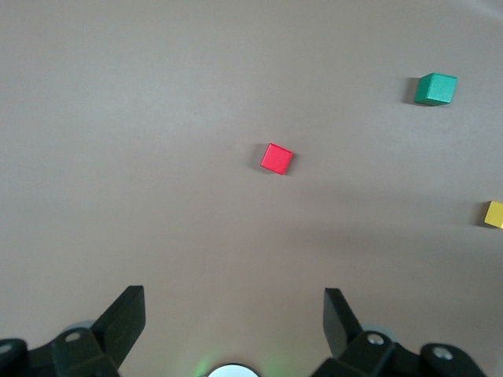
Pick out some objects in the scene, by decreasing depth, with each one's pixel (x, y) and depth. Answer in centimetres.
red cube: [277, 159]; 60.8 cm
teal cube: [433, 89]; 57.7 cm

